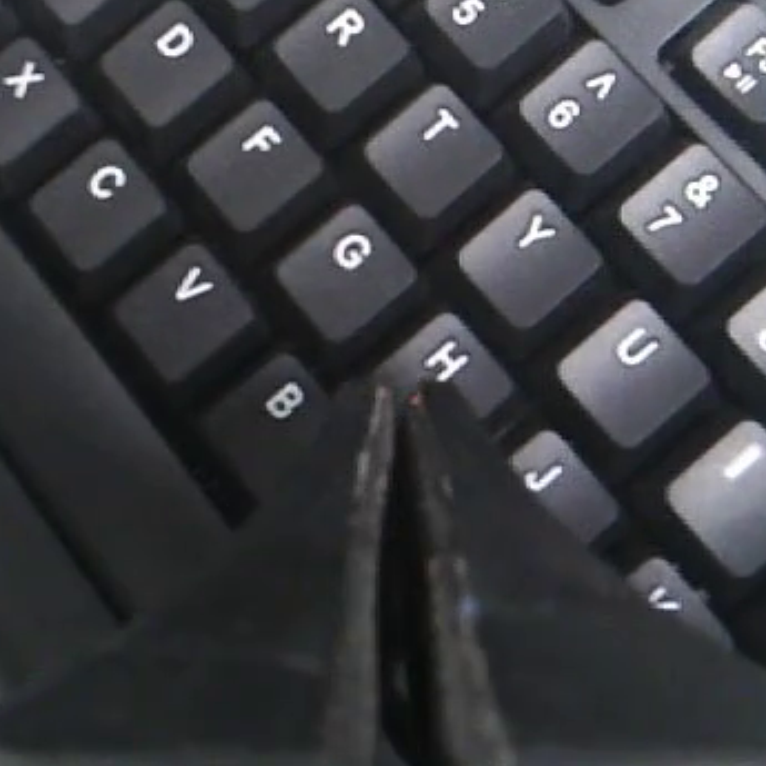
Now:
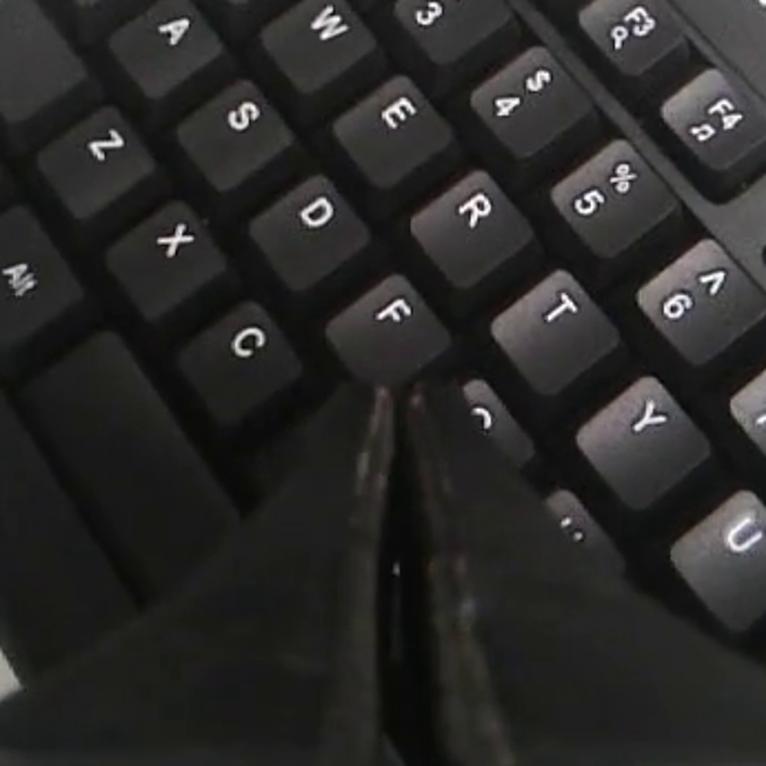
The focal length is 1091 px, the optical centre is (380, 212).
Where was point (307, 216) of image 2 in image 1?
[166, 46]
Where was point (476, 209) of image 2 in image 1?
[347, 27]
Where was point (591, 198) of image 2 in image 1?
[470, 6]
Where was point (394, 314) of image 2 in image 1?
[260, 142]
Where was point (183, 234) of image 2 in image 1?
[32, 73]
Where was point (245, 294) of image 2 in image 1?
[103, 130]
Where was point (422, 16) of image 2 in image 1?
out of view
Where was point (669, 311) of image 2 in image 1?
[555, 120]
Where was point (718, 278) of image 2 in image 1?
[606, 82]
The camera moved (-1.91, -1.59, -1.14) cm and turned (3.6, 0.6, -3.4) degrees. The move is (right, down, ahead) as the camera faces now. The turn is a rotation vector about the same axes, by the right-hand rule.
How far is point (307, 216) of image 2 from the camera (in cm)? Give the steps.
In image 1: (166, 46)
Lens distortion: small
Without the rotation = (166, 46) rotated by (-3.6, -0.6, 3.4) degrees = (164, 103)
Parallax in x = 164 - 307 = -143 px
Pixels from centre = 164 - 380 = -216 px
Depth = (focal length × move right - pixels from centre × move ahead) / parallax = (1091 × (-1.91) - (-216) × (-1.14)) / (-143) = (-2083.81 - 246.24) / (-143) = -2330.05 / (-143) = 16.3 cm
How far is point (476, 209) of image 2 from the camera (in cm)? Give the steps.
In image 1: (347, 27)
Lens distortion: small
Without the rotation = (347, 27) rotated by (-3.6, -0.6, 3.4) degrees = (345, 95)
Parallax in x = 345 - 476 = -131 px
Pixels from centre = 345 - 380 = -35 px
Depth = (focal length × move right - pixels from centre × move ahead) / parallax = (1091 × (-1.91) - (-35) × (-1.14)) / (-131) = (-2083.81 - 39.9) / (-131) = -2123.71 / (-131) = 16.2 cm
